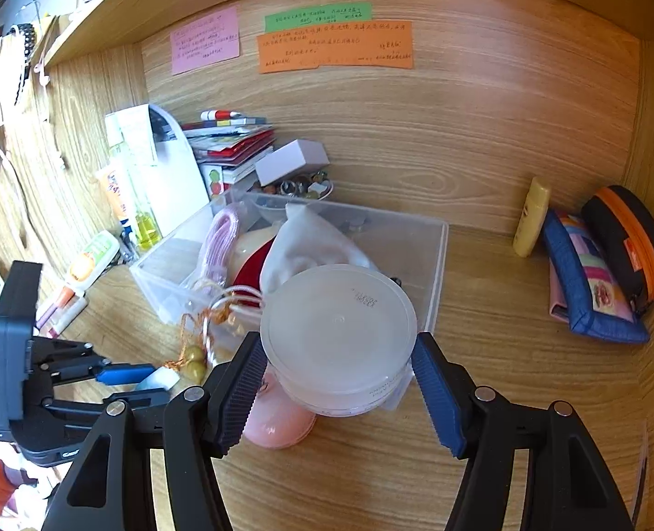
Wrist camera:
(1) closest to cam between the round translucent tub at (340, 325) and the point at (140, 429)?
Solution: the point at (140, 429)
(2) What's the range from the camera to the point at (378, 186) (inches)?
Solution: 14.9 in
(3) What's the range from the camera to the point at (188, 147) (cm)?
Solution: 28.0 cm
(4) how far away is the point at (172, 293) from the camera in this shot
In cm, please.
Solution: 20.4 cm
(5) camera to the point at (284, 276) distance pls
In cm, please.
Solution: 19.5 cm
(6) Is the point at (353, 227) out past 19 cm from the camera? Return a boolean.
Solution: true
